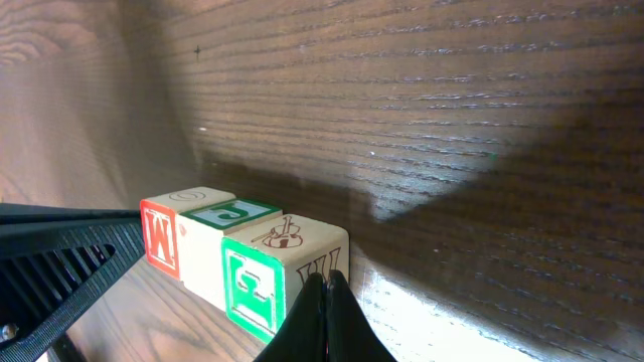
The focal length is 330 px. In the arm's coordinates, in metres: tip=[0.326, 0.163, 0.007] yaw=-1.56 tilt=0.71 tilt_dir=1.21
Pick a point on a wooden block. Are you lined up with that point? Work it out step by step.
Wooden block: pixel (208, 222)
Where the gripper would land if lowered straight down: (354, 275)
Gap right in the image ~ -0.043 m
Gap up in the image ~ 0.016 m
Image right, in the arm's axes = (cos(yaw), sin(yaw)) = (cos(-1.56), sin(-1.56)) = (0.011, -1.000)
Image up, in the arm's axes = (-sin(yaw), cos(yaw)) = (1.000, 0.011)
Move = gap right * image right + gap up * image up = -0.043 * (0.011, -1.000) + 0.016 * (1.000, 0.011) = (0.016, 0.043) m
Target = tip + move = (0.326, 0.163) + (0.016, 0.043) = (0.342, 0.206) m
Distance to move = sqrt(0.016**2 + 0.043**2) = 0.046 m
Lined up (within 0.02 m)? 0.046 >= 0.02, so no
